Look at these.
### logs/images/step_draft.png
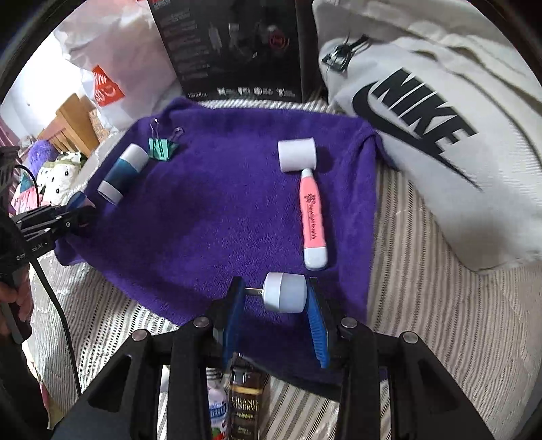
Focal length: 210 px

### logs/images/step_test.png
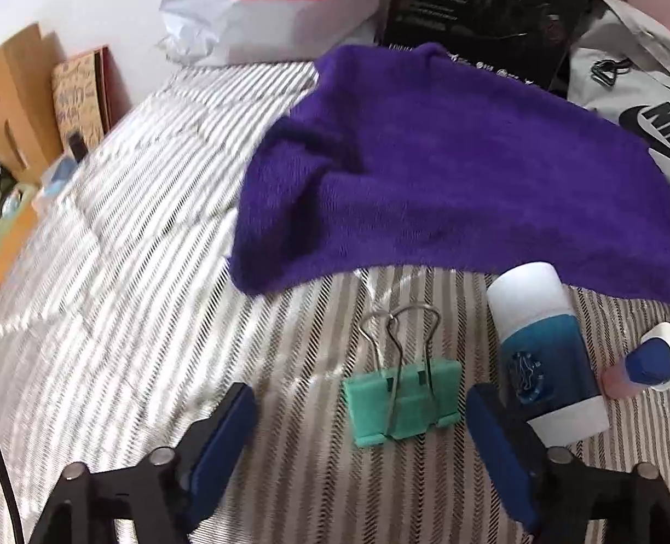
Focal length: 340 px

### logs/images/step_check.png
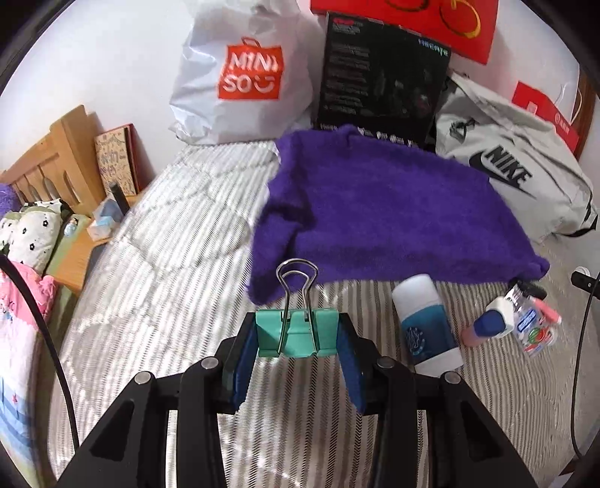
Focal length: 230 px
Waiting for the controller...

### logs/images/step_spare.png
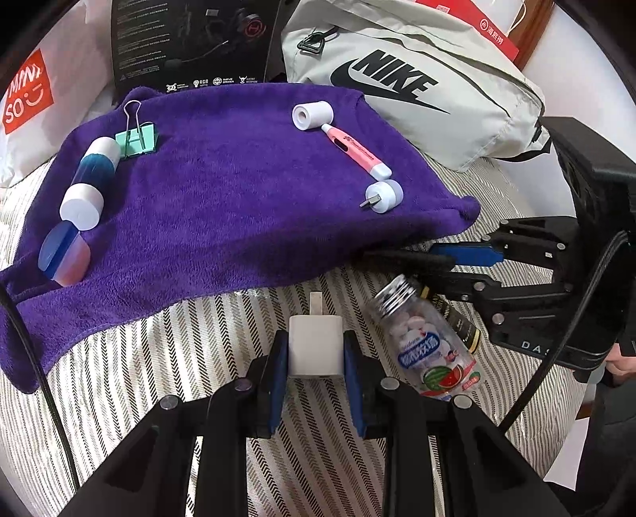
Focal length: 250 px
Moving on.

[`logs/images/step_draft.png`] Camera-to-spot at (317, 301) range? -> That's 3.6 in.
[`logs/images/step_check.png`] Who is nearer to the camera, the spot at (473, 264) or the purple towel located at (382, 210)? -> That would be the spot at (473, 264).
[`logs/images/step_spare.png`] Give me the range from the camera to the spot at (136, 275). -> Somewhere near 3.5 in.
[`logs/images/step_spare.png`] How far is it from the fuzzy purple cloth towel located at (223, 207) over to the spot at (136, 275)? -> About 3.2 in.
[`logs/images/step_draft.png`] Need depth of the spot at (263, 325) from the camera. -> About 5.2 in from the camera.
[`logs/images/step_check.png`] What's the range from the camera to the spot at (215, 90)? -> The camera is 9.6 in from the spot at (215, 90).
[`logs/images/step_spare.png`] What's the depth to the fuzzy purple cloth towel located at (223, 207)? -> I'd estimate 6.0 in.
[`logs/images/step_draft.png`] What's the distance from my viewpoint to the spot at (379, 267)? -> Looks like 5.8 in.
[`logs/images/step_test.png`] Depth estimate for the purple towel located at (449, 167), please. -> It's 7.9 in away.
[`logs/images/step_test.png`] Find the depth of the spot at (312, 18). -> About 10.0 in.
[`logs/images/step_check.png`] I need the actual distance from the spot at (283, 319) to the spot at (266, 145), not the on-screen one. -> roughly 12.2 in
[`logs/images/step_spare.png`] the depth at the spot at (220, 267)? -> 4.2 in.
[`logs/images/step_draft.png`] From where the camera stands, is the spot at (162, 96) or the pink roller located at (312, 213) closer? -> It looks like the pink roller located at (312, 213) is nearer.
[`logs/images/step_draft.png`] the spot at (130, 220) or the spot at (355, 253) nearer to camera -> I'd say the spot at (355, 253).
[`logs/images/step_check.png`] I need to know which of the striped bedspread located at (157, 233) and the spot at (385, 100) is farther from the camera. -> The more distant is the spot at (385, 100).
